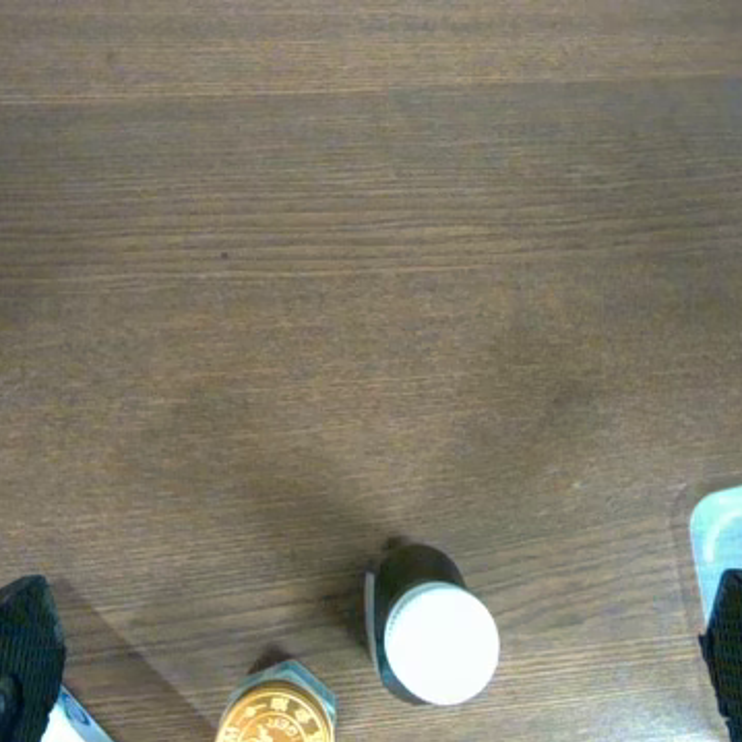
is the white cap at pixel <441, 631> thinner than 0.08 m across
Yes.
